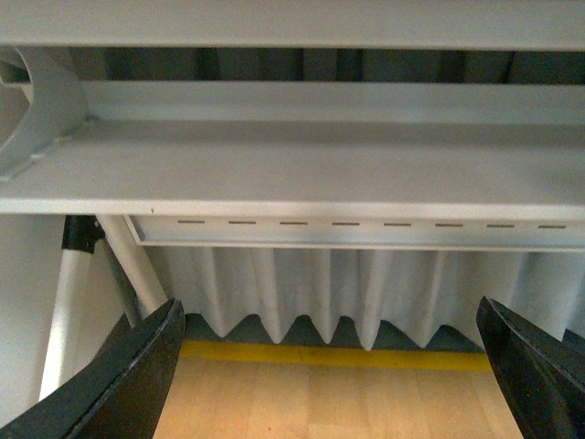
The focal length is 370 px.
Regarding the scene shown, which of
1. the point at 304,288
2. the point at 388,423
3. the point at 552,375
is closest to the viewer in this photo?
the point at 552,375

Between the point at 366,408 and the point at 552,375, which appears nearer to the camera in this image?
the point at 552,375

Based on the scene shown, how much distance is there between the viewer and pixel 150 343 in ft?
0.260

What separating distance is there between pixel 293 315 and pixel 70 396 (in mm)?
760

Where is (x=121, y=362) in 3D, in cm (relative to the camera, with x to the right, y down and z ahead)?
(-3.4, 2.8, 7.3)

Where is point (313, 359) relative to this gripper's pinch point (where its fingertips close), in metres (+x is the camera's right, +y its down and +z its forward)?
(0.036, 0.254, 0.642)

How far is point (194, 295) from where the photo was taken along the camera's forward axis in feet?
2.571

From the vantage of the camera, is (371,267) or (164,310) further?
(371,267)

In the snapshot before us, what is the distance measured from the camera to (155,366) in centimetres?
8.2

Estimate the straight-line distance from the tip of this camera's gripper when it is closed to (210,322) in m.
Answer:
0.736

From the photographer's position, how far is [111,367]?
0.071 m

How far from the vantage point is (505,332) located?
0.281ft

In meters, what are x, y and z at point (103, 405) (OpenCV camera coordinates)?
(-0.034, 0.032, 0.065)

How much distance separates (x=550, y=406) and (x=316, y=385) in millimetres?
696

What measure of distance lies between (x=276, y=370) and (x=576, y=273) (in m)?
0.582

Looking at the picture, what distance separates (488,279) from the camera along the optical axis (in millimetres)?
696

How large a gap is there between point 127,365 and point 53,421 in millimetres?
15

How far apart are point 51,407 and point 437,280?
29.01 inches

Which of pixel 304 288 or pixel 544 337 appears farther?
pixel 304 288

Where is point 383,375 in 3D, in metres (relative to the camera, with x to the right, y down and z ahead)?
(0.180, 0.297, 0.716)

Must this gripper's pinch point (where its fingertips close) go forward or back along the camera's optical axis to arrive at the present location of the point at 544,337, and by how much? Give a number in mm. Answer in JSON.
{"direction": "back", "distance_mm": 22}

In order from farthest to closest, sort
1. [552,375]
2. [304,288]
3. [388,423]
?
[304,288] > [388,423] > [552,375]

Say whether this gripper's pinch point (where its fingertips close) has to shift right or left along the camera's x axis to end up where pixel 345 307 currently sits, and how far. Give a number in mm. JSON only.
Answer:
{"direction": "right", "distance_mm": 101}

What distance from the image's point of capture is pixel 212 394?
2.289 ft

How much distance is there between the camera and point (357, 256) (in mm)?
729

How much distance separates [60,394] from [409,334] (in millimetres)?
764

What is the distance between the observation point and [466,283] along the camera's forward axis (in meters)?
0.735
